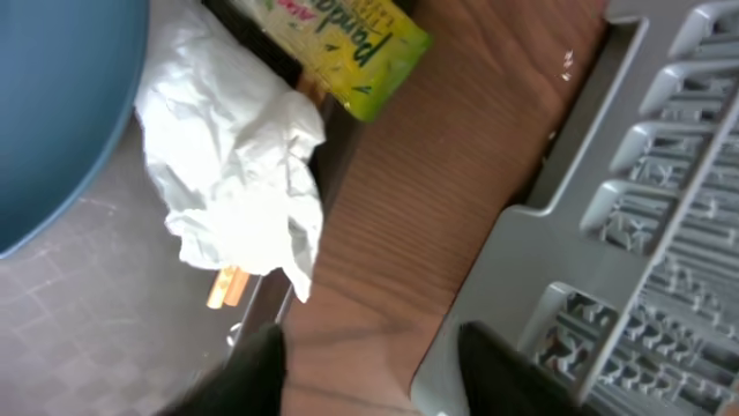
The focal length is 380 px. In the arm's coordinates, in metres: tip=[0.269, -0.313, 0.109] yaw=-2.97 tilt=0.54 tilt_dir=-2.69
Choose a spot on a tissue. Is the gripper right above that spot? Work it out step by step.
Tissue: at (236, 162)
Where the gripper would land: (274, 233)
Error right in the image: about -0.012 m
Error up in the image: about 0.030 m
Image right, in the arm's axes = (cos(yaw), sin(yaw)) = (cos(-2.97), sin(-2.97)) = (-0.985, -0.171)
Image up, in the arm's axes = (-sin(yaw), cos(yaw)) = (0.171, -0.985)
Move = error right * image right + error up * image up = -0.012 * (-0.985, -0.171) + 0.030 * (0.171, -0.985) = (0.017, -0.027) m
Goal = tip + move = (0.269, -0.313) + (0.017, -0.027) = (0.286, -0.340) m
Length of the move = sqrt(0.017^2 + (-0.027)^2) = 0.032 m
Lined up (within 0.02 m)? 0.032 >= 0.02, so no
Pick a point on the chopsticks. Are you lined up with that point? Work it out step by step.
Chopsticks: at (225, 287)
Where the gripper would land: (274, 233)
Error right in the image: about -0.020 m
Error up in the image: about -0.034 m
Image right, in the arm's axes = (cos(yaw), sin(yaw)) = (cos(-2.97), sin(-2.97)) = (-0.985, -0.171)
Image up, in the arm's axes = (-sin(yaw), cos(yaw)) = (0.171, -0.985)
Move = error right * image right + error up * image up = -0.020 * (-0.985, -0.171) + (-0.034) * (0.171, -0.985) = (0.014, 0.037) m
Goal = tip + move = (0.269, -0.313) + (0.014, 0.037) = (0.283, -0.276) m
Length of the move = sqrt(0.014^2 + 0.037^2) = 0.040 m
Lined up (within 0.02 m)? 0.040 >= 0.02, so no
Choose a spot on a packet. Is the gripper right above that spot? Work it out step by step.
Packet: at (341, 46)
Where the gripper would land: (274, 233)
Error right in the image: about 0.039 m
Error up in the image: about 0.078 m
Image right, in the arm's axes = (cos(yaw), sin(yaw)) = (cos(-2.97), sin(-2.97)) = (-0.985, -0.171)
Image up, in the arm's axes = (-sin(yaw), cos(yaw)) = (0.171, -0.985)
Move = error right * image right + error up * image up = 0.039 * (-0.985, -0.171) + 0.078 * (0.171, -0.985) = (-0.025, -0.083) m
Goal = tip + move = (0.269, -0.313) + (-0.025, -0.083) = (0.244, -0.396) m
Length of the move = sqrt((-0.025)^2 + (-0.083)^2) = 0.087 m
Lined up (within 0.02 m)? 0.087 >= 0.02, so no
